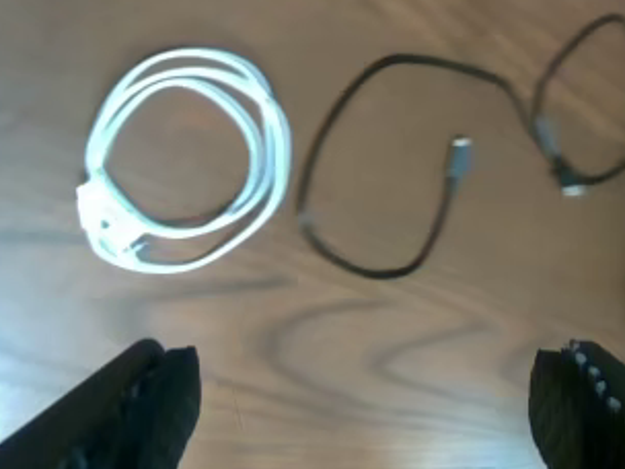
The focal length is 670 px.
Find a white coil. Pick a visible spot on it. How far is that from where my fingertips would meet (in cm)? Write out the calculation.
Where the fingertips would meet: pixel (362, 379), depth ≈ 9.5 cm
White coil: pixel (214, 73), depth ≈ 37.4 cm
Forward = object depth - fingertip depth = 37.4 - 9.5 = 27.9 cm
Right of the fingertips ≈ -8.5 cm
Down from the fingertips ≈ -7.3 cm
Total distance = √(forward² + right² + down²) = √(27.9² + (-8.5)² + (-7.3)²) = 30.1 cm
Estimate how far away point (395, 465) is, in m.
0.516
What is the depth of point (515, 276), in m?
0.548
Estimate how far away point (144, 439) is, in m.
0.089
